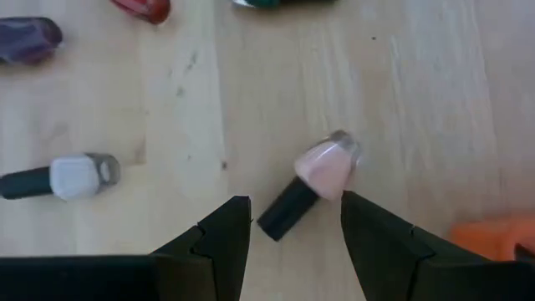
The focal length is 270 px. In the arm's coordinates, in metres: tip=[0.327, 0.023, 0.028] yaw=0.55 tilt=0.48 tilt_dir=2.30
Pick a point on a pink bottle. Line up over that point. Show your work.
Pink bottle: at (311, 181)
Spot straight below the gripper: (295, 198)
Error right in the image: about 0.008 m
Error up in the image: about 0.007 m
Image right, in the arm's axes = (cos(yaw), sin(yaw)) = (cos(0.55), sin(0.55)) = (0.853, 0.523)
Image up, in the arm's axes = (-sin(yaw), cos(yaw)) = (-0.523, 0.853)
Move = error right * image right + error up * image up = 0.008 * (0.853, 0.523) + 0.007 * (-0.523, 0.853) = (0.003, 0.010) m
New position = tip + move = (0.327, 0.023) + (0.003, 0.010) = (0.330, 0.033) m
Distance to move = sqrt(0.003^2 + 0.010^2) = 0.010 m
Lined up to begin with (within 0.02 m)? 0.010 < 0.02, so yes
